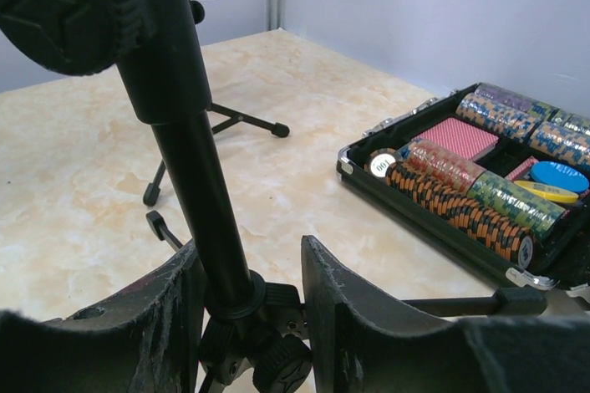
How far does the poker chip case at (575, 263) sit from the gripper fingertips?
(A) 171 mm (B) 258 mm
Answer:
(B)
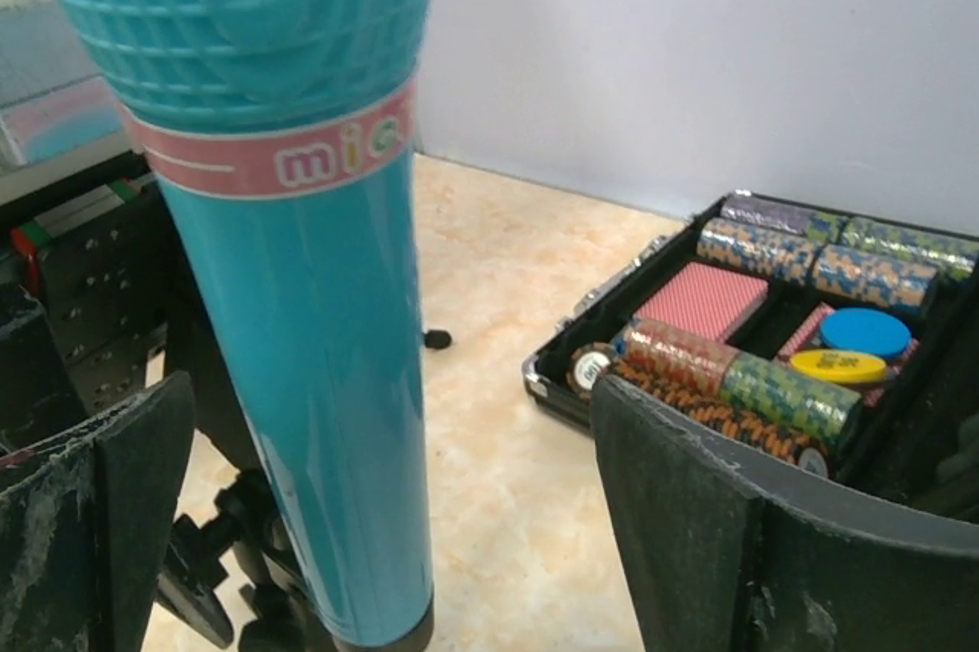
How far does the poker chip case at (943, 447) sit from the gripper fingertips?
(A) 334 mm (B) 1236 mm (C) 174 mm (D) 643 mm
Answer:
(A)
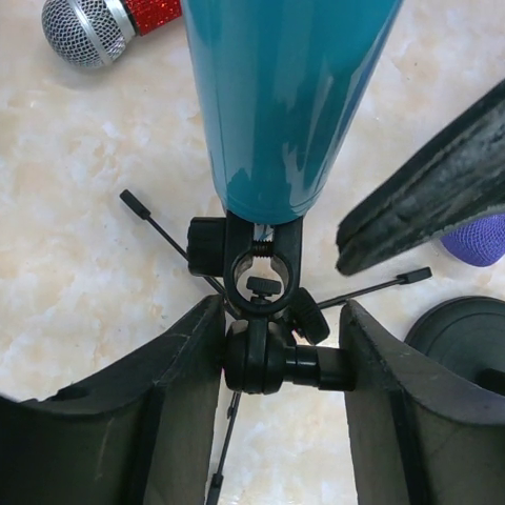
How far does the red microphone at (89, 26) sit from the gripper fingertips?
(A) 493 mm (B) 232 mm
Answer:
(B)
